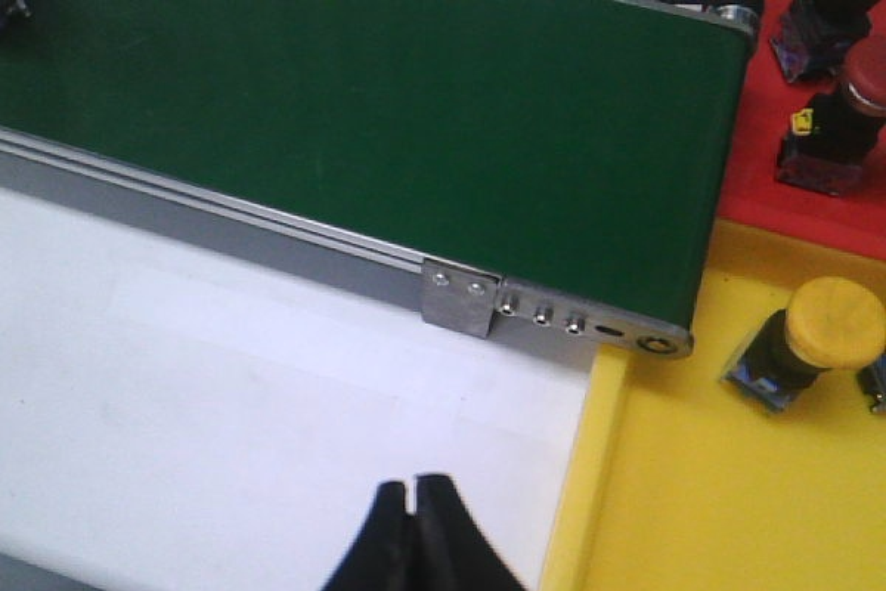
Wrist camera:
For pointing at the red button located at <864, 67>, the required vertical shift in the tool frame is up.
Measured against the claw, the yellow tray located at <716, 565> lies right.
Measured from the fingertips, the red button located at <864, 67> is 32.1 cm away.
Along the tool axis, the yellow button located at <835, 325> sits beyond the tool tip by 16.8 cm.
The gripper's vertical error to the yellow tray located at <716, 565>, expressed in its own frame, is 13.6 cm down.
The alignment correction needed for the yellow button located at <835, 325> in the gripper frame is 15.9 cm right and 2.4 cm down.
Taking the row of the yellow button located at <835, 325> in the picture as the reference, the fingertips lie below it.
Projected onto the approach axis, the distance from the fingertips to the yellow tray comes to 17.1 cm.
